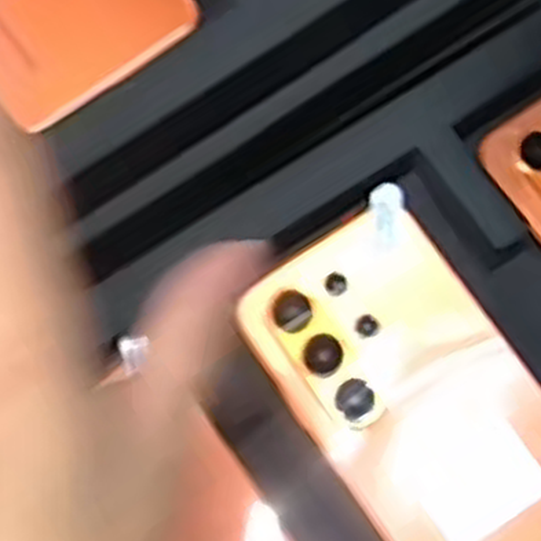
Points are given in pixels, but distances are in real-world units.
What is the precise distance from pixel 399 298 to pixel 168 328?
152mm

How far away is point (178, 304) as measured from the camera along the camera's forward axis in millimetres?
219

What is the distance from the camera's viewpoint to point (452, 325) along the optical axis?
0.34 m

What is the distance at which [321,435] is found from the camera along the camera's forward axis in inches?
13.16

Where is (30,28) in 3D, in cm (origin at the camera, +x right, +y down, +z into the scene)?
(-8.3, -8.4, 35.5)

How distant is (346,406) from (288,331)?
0.114ft

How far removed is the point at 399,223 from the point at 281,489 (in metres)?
0.11

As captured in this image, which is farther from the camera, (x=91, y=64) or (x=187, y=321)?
(x=91, y=64)

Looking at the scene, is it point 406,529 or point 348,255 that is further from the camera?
point 348,255

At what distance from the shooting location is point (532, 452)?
331 millimetres

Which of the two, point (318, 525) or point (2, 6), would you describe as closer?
point (318, 525)

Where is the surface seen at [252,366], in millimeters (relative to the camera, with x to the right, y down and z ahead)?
(-6, 35, 345)

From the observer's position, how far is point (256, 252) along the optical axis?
23.3 cm

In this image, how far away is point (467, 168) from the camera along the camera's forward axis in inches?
14.10

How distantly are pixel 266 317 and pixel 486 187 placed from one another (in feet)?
0.32

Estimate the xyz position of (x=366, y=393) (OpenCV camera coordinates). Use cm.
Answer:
(3.4, 4.4, 33.9)

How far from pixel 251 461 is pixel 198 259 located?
13.2cm

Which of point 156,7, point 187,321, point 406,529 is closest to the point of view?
point 187,321

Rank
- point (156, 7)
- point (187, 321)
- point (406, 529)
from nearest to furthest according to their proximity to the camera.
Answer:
point (187, 321)
point (406, 529)
point (156, 7)

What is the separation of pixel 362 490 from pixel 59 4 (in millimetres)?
203

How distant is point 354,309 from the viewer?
1.149ft

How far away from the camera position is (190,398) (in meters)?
0.21

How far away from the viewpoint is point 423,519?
0.32 meters
